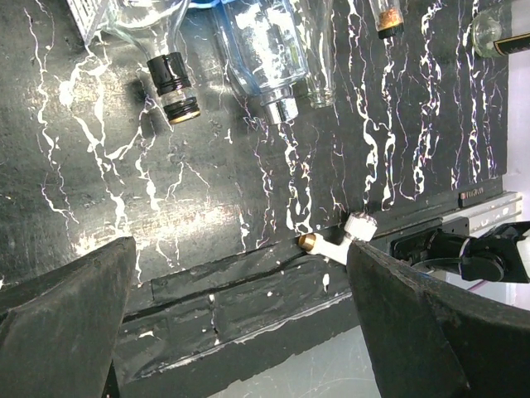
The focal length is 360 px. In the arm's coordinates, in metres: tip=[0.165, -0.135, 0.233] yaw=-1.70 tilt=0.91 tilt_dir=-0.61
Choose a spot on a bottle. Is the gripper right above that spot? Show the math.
Bottle: at (260, 39)
Where the gripper would land: (123, 200)
Gap right in the image: about 0.104 m
Gap up in the image: about 0.144 m
Image right, in the arm's axes = (cos(yaw), sin(yaw)) = (cos(-1.70), sin(-1.70)) = (-0.129, -0.992)
Image up, in the arm's axes = (-sin(yaw), cos(yaw)) = (0.992, -0.129)
Move = gap right * image right + gap up * image up = 0.104 * (-0.129, -0.992) + 0.144 * (0.992, -0.129) = (0.129, -0.122) m
Goal = tip + move = (0.165, -0.135) + (0.129, -0.122) = (0.294, -0.257) m
Distance to move = sqrt(0.129^2 + (-0.122)^2) = 0.178 m
Lined up (within 0.02 m)? 0.178 >= 0.02, so no
